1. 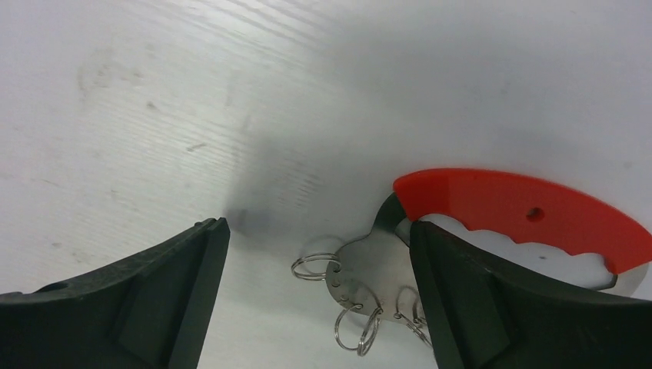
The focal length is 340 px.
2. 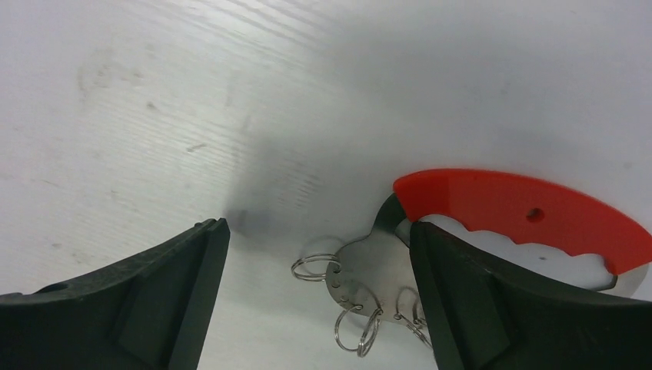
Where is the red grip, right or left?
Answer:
Right.
